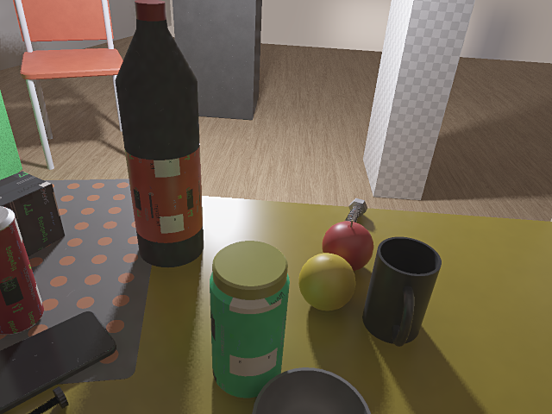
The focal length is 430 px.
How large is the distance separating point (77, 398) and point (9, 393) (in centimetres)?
5.9

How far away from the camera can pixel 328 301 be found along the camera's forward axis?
48.2 centimetres

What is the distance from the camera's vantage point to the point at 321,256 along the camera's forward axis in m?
0.50

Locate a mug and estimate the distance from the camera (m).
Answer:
(399, 287), 0.439 m

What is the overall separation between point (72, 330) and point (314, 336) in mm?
259

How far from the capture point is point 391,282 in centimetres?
44.2

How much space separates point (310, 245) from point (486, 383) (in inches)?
10.85

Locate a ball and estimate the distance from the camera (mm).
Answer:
(327, 281), 478 mm

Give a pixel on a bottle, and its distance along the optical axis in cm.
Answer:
[161,141], 47.2 cm

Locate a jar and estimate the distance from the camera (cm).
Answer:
(247, 316), 35.0 cm

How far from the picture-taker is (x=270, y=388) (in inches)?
15.43

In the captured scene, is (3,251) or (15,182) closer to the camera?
(3,251)

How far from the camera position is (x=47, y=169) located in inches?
82.06

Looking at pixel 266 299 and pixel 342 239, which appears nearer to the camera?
pixel 266 299

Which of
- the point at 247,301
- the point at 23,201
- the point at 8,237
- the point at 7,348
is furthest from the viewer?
the point at 23,201

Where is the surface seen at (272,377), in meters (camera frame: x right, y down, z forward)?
(-0.004, 0.160, 0.407)

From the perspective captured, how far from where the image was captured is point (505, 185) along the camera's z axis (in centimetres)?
220.6

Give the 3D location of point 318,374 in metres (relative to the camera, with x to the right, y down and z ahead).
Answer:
(0.040, 0.157, 0.406)

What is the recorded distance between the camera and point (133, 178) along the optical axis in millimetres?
509

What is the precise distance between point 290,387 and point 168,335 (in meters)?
0.15

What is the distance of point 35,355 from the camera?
43.1cm
